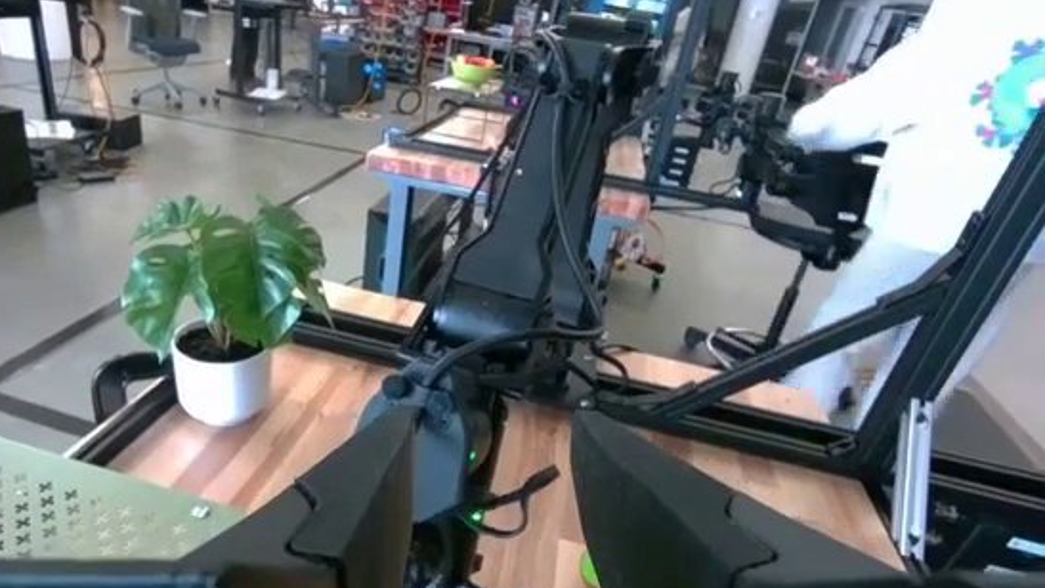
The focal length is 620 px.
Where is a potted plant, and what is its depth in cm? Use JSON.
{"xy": [218, 260], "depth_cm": 49.7}
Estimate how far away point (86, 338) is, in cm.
230.9
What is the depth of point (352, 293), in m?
0.909
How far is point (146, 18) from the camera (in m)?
5.055
